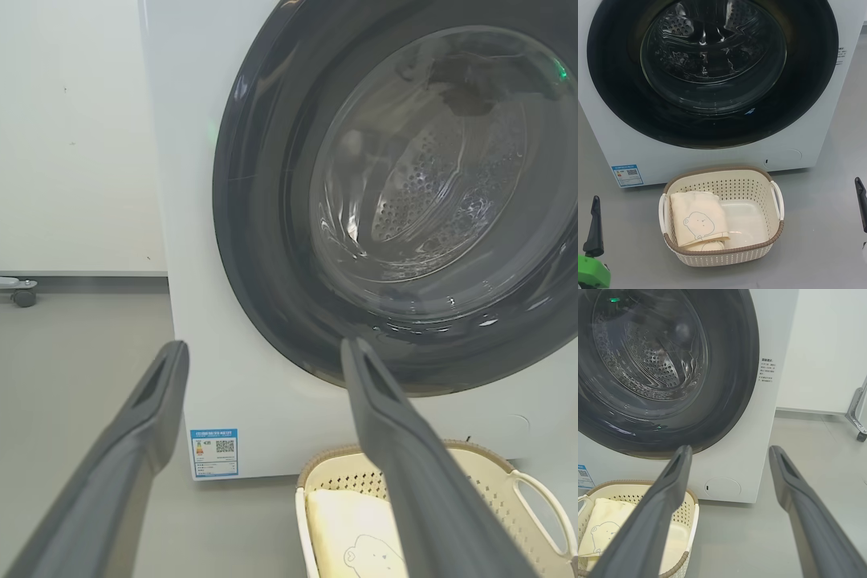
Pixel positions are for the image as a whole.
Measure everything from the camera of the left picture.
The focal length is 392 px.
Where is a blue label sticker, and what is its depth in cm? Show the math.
Location: (214, 454)
Opposite edges: (191, 454), (238, 453)
Apparent span = sqrt((238 - 191)^2 + (454 - 453)^2) = 47 px
True span ≈ 6.6 cm
Distance = focal length * true span / apparent span = 392 * 6.6 / 47 = 55.0 cm
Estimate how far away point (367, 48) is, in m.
0.324
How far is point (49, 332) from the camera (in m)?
0.971
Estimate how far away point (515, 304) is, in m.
0.448
